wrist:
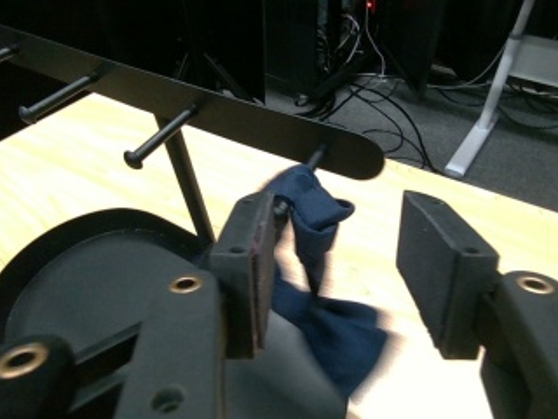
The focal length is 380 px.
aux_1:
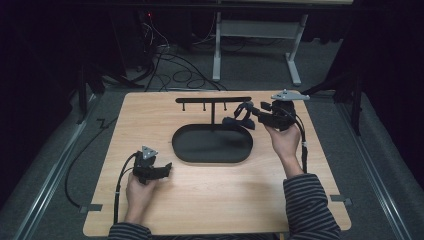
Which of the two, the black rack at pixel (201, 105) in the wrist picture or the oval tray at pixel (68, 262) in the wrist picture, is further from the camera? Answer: Probably the oval tray.
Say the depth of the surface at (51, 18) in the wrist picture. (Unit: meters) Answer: Maybe 1.06m.
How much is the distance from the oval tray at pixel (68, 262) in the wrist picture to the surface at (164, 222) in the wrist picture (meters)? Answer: I get 0.10m.
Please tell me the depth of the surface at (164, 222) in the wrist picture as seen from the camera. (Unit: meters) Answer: Depth: 0.35m.
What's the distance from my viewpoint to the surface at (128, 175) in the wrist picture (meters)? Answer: Close to 0.45m.
